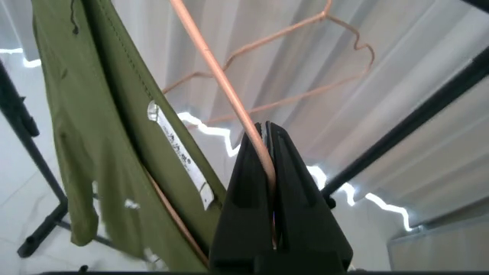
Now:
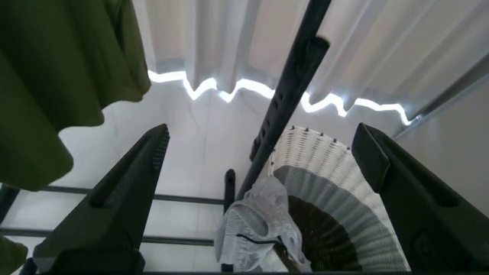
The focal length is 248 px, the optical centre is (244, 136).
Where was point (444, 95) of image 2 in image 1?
[446, 217]
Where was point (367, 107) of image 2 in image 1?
[375, 203]
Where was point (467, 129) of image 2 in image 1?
[457, 258]
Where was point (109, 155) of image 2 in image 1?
hidden
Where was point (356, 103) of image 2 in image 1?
[366, 197]
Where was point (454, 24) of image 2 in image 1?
[461, 165]
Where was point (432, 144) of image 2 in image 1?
[424, 259]
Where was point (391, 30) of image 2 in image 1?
[407, 153]
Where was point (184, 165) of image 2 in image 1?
hidden
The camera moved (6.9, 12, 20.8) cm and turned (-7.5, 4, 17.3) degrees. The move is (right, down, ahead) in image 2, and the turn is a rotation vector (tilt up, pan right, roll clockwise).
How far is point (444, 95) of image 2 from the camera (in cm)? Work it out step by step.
In image 1: (446, 217)
Lens distortion: small
Without the rotation = (446, 217) rotated by (7.5, -4, -17.3) degrees = (425, 124)
Disparity in y = 124 - 95 = 29 px
Pixels from centre = 124 - 136 = -12 px
Depth = (focal length · move down - pixels from centre · move ahead) / disparity = (248 · 12 - (-12) · 20.8) / 29 = (2976 - (-249.6)) / 29 = 3225.6 / 29 = 111.2 cm
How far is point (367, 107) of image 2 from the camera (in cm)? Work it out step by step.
In image 1: (375, 203)
Lens distortion: small
Without the rotation = (375, 203) rotated by (7.5, -4, -17.3) degrees = (360, 131)
Disparity in y = 131 - 107 = 24 px
Pixels from centre = 131 - 136 = -5 px
Depth = (focal length · move down - pixels from centre · move ahead) / disparity = (248 · 12 - (-5) · 20.8) / 24 = (2976 - (-104)) / 24 = 3080 / 24 = 128.3 cm
